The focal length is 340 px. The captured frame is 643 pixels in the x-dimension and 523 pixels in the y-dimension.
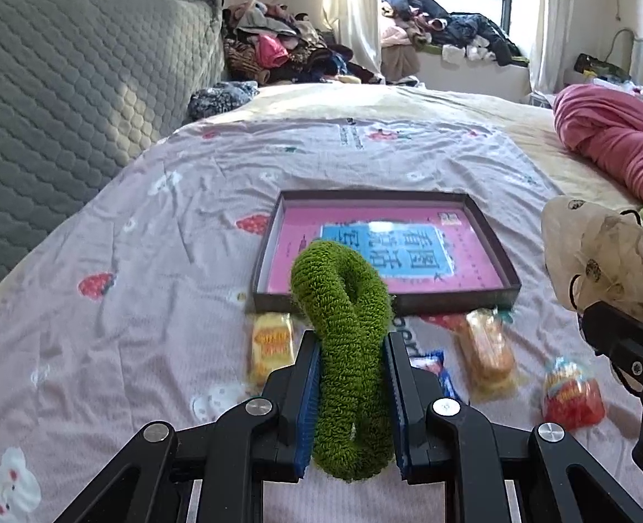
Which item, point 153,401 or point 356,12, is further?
point 356,12

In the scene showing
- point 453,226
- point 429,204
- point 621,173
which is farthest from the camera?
point 621,173

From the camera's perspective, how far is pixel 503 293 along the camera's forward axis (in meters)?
0.346

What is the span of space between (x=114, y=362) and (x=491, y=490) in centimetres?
36.4

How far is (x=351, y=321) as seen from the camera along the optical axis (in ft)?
0.374

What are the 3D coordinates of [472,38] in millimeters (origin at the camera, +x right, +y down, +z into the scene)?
(1240, -1907, 2251)

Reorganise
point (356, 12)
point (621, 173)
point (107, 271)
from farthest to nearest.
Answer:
point (356, 12)
point (621, 173)
point (107, 271)

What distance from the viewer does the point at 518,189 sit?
1.909ft

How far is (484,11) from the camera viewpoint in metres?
2.512

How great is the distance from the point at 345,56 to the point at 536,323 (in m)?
2.210

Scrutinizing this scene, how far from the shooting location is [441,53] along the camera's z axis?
2347 mm

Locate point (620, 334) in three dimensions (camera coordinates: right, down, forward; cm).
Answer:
(10.9, 2.8, 8.8)

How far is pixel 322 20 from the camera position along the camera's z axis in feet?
6.990

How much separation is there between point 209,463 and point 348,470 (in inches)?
1.85

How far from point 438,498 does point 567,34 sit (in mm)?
3526

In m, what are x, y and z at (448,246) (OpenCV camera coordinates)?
(0.177, -0.021, 0.454)

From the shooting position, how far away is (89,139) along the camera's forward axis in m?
0.659

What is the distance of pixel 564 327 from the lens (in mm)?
316

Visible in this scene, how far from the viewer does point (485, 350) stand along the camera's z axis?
27.8 cm

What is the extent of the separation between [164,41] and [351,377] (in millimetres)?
1338

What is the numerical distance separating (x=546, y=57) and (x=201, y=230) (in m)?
3.086

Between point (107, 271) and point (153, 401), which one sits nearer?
point (153, 401)

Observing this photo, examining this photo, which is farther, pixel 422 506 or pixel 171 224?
pixel 171 224
